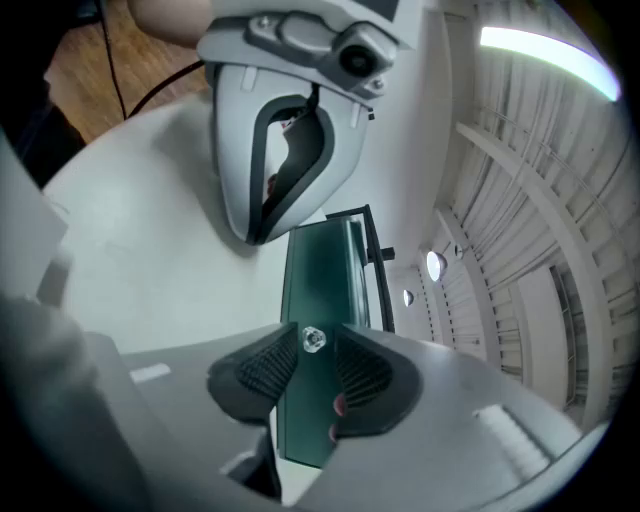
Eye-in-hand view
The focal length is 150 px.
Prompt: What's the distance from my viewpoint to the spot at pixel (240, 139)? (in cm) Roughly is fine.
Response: Roughly 6 cm from the viewpoint.

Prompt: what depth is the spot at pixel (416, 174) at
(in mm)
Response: It's roughly 2000 mm from the lens.

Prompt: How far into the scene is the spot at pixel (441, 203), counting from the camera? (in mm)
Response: Depth: 2391 mm.

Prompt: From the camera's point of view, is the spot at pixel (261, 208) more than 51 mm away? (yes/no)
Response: Yes

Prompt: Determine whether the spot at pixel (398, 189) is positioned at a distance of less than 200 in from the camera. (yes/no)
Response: Yes

